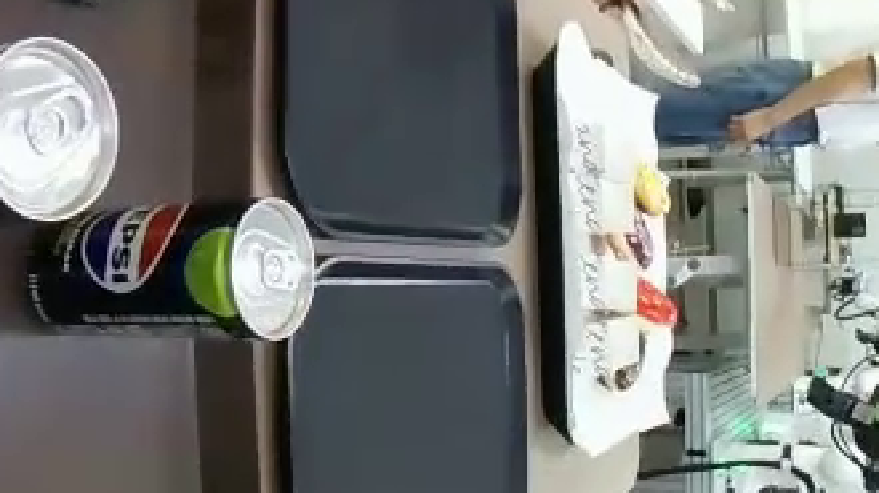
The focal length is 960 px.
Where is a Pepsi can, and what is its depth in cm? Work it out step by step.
Location: (150, 267)
Edges: (170, 203), (170, 331)
Span in pixels = 331 - 203 = 128 px
True span: about 4.7 cm
Depth = focal length * true span / span in pixels = 960 * 4.7 / 128 = 35.2 cm
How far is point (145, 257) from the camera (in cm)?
32.7
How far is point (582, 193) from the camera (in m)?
0.884
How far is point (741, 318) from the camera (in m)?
2.682
